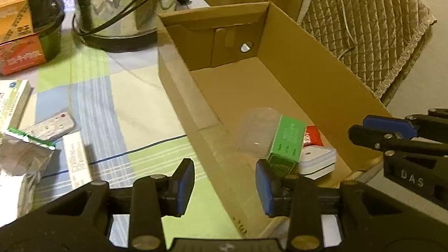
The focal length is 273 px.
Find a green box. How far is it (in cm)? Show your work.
Pixel: (286, 147)
Opposite edges: (272, 142), (301, 152)
Span in pixels = √((301 − 272)² + (152 − 142)²) = 31 px
Physical span ≈ 3.1 cm
Depth = focal length × physical span / span in pixels = 273 × 3.1 / 31 = 27.3 cm
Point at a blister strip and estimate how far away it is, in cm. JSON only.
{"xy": [51, 126], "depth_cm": 35.1}
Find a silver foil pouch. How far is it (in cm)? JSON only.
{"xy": [9, 187], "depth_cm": 22.6}
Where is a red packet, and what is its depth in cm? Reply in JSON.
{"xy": [312, 136], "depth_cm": 40.6}
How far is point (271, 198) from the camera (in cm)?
10.0
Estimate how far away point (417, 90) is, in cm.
67.9
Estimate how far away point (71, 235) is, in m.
0.056
